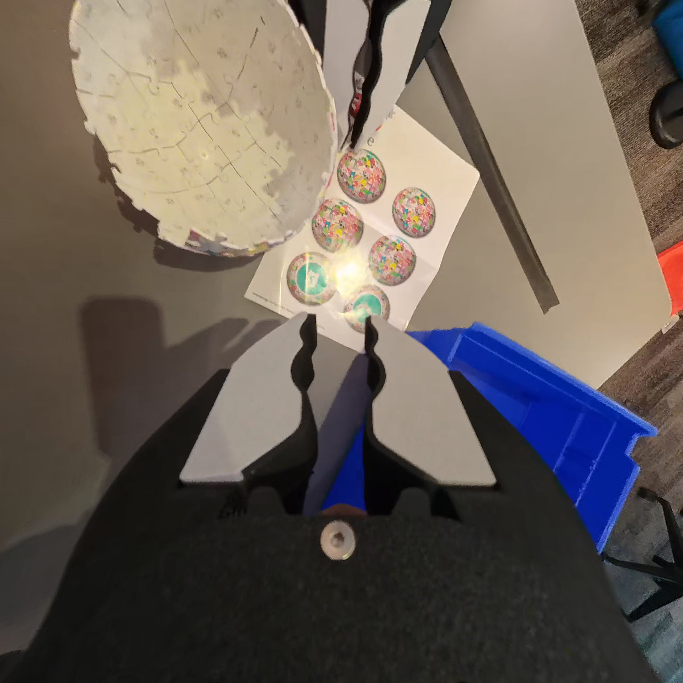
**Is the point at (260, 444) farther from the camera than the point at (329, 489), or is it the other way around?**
The point at (329, 489)

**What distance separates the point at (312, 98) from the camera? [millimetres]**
164 mm

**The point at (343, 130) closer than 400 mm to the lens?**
Yes

